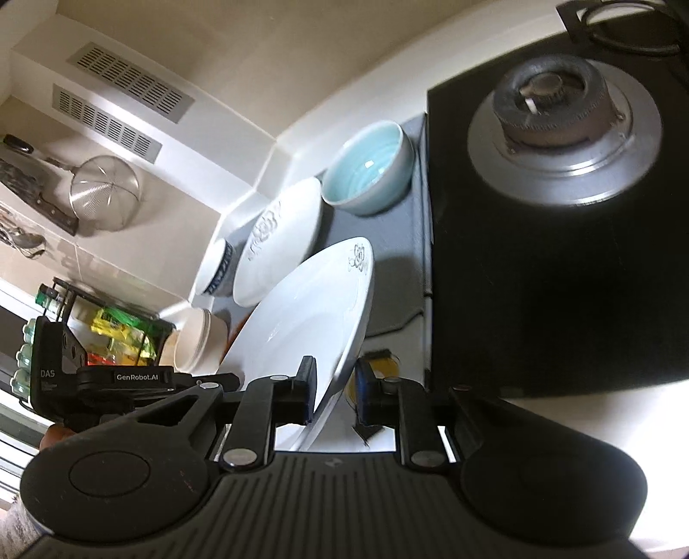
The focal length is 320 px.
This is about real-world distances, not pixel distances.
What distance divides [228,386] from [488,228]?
10.43 inches

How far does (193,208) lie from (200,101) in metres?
0.242

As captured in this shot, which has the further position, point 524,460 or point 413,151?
point 413,151

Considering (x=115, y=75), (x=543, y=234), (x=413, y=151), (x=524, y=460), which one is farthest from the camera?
(x=115, y=75)

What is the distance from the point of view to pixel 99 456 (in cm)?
4.5

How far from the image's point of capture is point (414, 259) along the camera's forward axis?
0.280m

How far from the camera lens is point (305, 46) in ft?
1.414

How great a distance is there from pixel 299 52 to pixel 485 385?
56.2 centimetres

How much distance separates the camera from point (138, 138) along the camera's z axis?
0.495m

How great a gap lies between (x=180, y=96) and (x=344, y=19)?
0.354 metres

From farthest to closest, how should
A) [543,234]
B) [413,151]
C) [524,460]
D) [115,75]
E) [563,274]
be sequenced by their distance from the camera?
[115,75], [413,151], [543,234], [563,274], [524,460]

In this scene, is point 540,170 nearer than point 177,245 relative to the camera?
Yes

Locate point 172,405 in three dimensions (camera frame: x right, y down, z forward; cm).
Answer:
(-4.4, 3.2, 7.6)

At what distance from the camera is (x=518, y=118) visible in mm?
201

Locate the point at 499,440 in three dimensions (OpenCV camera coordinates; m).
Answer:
(0.036, 0.033, 0.058)

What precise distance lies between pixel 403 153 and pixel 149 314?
32.97 inches

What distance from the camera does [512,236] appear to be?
215 millimetres

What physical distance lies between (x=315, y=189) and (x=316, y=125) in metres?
0.241

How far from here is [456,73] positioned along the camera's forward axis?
356mm

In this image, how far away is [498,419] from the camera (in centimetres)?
6.8

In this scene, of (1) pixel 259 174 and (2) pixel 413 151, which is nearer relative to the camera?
(2) pixel 413 151

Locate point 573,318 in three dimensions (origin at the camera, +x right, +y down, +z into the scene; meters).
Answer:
(0.150, 0.019, 0.159)

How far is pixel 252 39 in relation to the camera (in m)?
0.423
